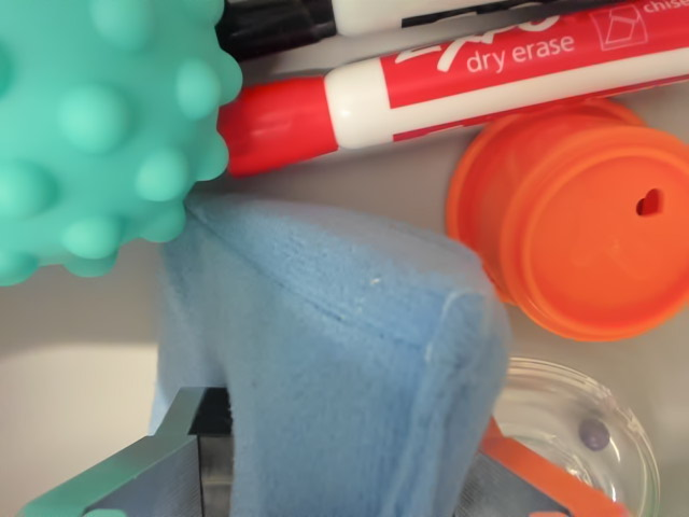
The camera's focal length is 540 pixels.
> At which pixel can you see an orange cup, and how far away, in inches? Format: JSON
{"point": [591, 237], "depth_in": 4}
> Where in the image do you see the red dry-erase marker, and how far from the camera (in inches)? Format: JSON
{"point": [453, 86], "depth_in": 4}
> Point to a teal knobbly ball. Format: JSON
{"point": [97, 129]}
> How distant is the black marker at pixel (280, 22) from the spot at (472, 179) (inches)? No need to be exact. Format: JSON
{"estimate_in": 2}
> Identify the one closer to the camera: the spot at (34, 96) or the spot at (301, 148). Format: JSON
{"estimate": "spot at (34, 96)"}
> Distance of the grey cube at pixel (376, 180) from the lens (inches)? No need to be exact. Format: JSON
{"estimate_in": null}
